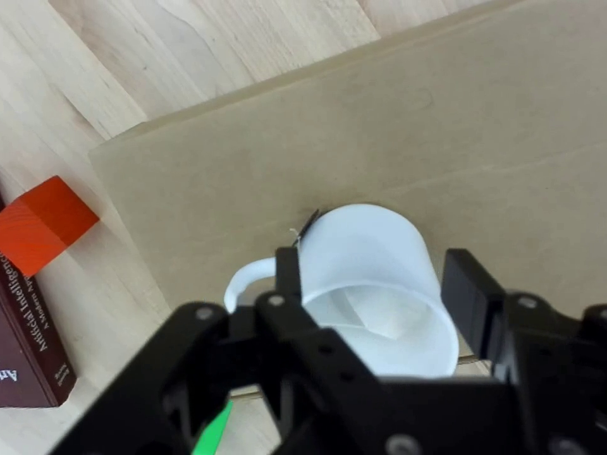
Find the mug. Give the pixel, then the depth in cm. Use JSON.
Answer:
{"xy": [366, 247], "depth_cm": 21.8}

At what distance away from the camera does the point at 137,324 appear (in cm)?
43.5

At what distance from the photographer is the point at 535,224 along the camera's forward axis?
0.269 m

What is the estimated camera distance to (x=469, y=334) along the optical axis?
5.84 inches

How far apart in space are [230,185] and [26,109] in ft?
0.662

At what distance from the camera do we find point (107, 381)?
1.545 feet

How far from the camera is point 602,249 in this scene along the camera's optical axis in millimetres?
272

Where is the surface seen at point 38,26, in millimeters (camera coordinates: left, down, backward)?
(190, -145, -328)

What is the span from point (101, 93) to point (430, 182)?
0.249 metres

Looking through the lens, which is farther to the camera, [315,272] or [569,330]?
[315,272]

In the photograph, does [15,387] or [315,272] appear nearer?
[315,272]

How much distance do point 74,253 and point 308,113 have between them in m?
0.273

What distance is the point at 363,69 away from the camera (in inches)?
9.44

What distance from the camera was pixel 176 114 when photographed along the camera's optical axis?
309 millimetres

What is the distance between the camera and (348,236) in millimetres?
232

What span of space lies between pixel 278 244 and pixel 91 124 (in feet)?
0.612

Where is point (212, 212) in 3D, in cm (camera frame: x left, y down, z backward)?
(5.6, -0.9, -28.4)

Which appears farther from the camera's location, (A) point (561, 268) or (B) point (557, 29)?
(A) point (561, 268)
